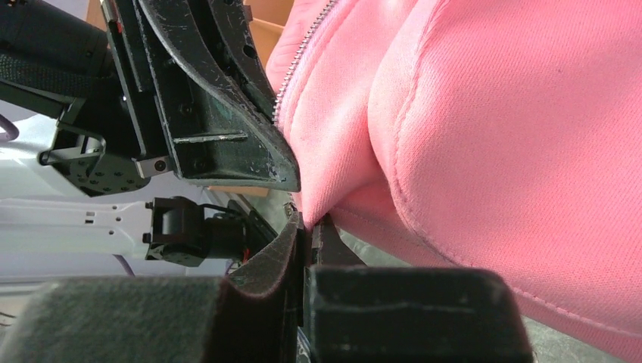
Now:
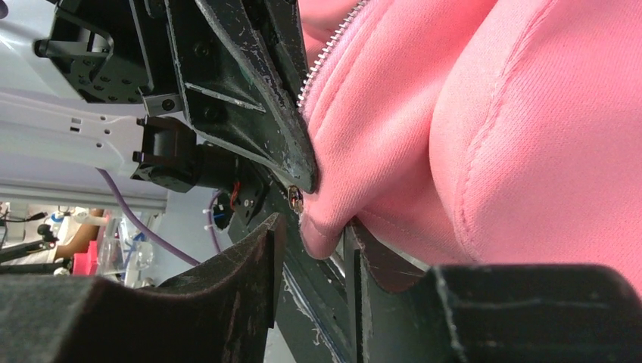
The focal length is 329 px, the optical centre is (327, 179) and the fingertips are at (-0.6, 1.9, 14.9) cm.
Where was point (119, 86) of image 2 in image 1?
[113, 178]
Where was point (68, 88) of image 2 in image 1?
[71, 187]
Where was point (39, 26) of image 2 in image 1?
[43, 140]
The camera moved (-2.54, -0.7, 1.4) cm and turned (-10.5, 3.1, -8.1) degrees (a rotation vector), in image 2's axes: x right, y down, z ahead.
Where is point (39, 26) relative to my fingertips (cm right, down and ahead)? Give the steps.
In image 1: (43, 140)
Lens distortion: too large to triangulate
Depth by eye ~ 21.9 cm
Right of the camera ~ -19.4 cm
Down from the camera ~ -10.3 cm
From the fingertips = (right, down, depth) - fingertips = (-19.4, -10.3, 21.9) - (-0.6, 1.9, 14.9) = (-18.8, -12.2, 7.0) cm
Between the fingers? no
